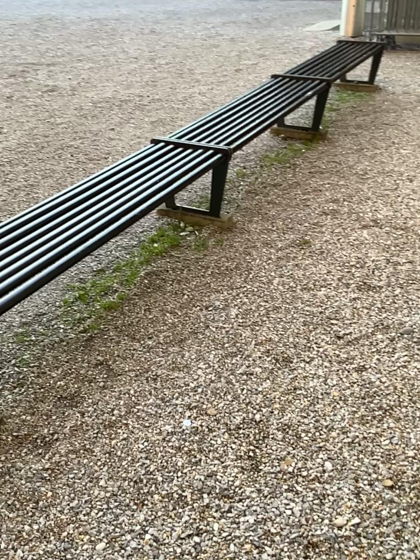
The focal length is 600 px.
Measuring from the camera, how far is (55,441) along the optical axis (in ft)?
7.05

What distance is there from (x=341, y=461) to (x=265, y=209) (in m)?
2.18

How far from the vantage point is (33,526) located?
183 centimetres

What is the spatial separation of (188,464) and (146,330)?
825 millimetres

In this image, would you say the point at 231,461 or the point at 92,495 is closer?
the point at 92,495

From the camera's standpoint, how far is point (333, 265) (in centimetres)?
325

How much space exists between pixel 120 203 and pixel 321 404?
1301mm

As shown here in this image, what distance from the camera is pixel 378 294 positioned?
2.99 meters

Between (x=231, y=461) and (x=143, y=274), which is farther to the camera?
(x=143, y=274)

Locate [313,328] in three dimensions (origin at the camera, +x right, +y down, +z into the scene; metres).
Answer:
(0.47, 0.22, 2.74)

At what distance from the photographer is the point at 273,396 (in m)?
2.35

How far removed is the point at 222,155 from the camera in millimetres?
3538

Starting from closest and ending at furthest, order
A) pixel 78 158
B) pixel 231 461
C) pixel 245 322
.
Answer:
pixel 231 461 < pixel 245 322 < pixel 78 158

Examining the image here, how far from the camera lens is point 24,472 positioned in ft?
6.65

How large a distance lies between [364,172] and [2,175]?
2.72 m

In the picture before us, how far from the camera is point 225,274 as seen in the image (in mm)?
3184

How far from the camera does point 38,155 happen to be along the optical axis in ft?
15.5

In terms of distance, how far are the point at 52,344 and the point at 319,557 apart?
1453mm

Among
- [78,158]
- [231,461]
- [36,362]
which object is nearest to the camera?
[231,461]

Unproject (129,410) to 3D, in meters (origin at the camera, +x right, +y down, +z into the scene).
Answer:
(-0.31, 0.49, 2.28)

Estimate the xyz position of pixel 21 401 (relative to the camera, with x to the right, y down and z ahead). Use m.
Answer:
(-0.73, 0.47, 2.33)

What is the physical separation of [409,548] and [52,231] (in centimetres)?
180

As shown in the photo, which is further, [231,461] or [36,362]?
[36,362]
